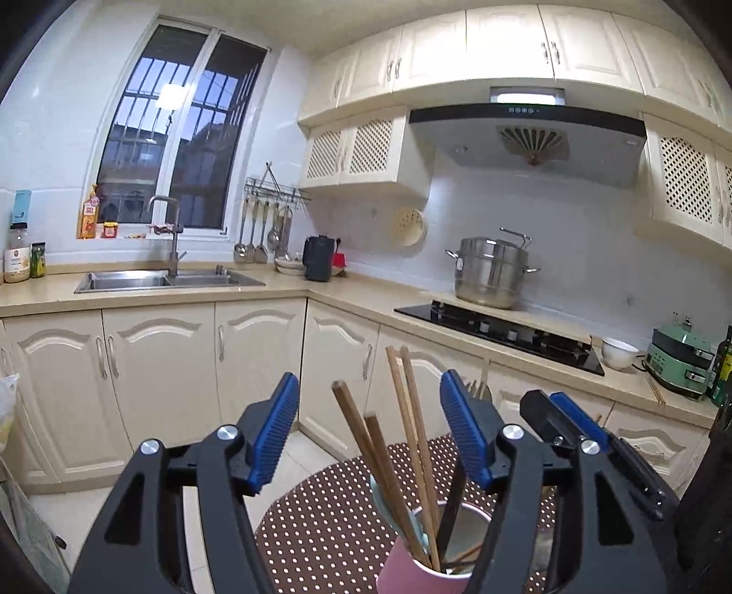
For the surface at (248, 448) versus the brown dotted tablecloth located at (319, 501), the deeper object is the brown dotted tablecloth located at (319, 501).
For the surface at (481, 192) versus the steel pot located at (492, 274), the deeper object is the surface at (481, 192).
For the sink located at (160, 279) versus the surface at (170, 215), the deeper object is the surface at (170, 215).
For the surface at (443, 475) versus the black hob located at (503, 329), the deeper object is the black hob located at (503, 329).
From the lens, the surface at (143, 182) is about 0.990 m away.
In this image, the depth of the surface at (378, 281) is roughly 1.655 m.
